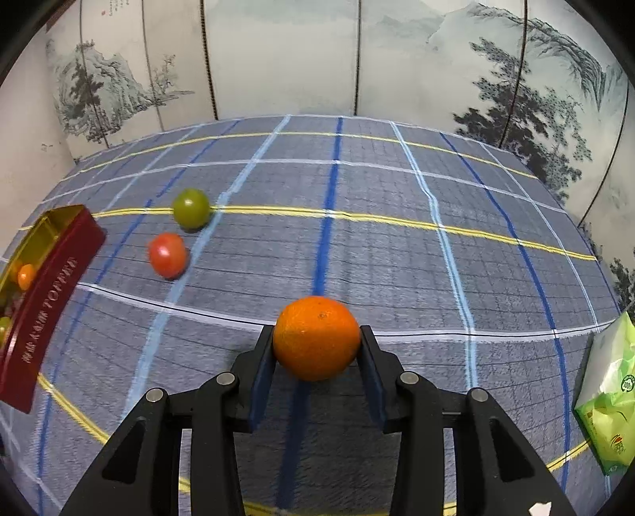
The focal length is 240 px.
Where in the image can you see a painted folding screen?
[278, 60]

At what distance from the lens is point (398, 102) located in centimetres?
59.6

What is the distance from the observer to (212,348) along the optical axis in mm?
134

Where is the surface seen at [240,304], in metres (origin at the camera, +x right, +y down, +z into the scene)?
(-0.049, 0.023, 0.154)

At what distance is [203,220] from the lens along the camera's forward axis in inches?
7.64

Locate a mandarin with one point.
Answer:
(316, 337)

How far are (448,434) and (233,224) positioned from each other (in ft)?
0.732

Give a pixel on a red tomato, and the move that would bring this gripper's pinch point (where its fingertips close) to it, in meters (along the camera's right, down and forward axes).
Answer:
(168, 255), offset (-0.107, -0.047, 0.023)

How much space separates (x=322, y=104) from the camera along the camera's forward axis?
2.191 feet

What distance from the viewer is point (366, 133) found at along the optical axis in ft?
1.163

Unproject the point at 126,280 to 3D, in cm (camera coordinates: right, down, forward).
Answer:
(-16.6, 0.9, 16.6)

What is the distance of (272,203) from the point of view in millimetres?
224

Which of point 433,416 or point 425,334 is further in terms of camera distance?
point 425,334

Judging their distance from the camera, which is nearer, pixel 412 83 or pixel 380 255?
pixel 380 255

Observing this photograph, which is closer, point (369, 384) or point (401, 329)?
point (369, 384)

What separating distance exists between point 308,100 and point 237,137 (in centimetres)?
46.2

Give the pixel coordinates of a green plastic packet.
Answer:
[607, 397]

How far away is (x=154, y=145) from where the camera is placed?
0.388m

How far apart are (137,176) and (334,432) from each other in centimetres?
42.6

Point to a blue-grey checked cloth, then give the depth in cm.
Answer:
[397, 258], 17.8 cm

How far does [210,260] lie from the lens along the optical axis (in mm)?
178

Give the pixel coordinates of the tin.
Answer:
[48, 286]

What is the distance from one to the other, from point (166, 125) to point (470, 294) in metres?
1.316
